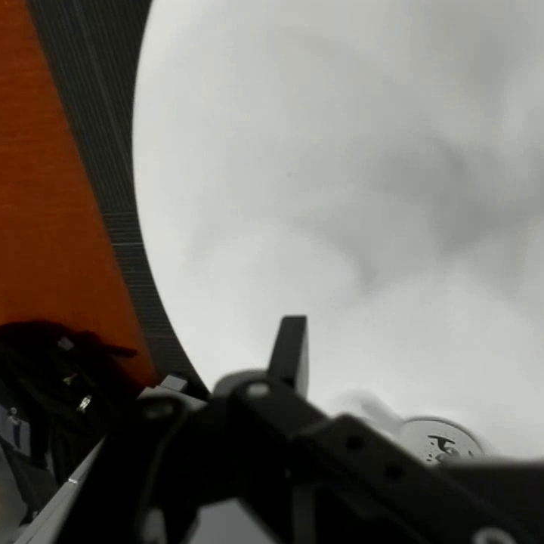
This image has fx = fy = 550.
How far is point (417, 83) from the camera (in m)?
0.29
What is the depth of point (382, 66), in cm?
29.5
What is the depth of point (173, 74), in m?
0.33
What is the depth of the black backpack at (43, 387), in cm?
149.7
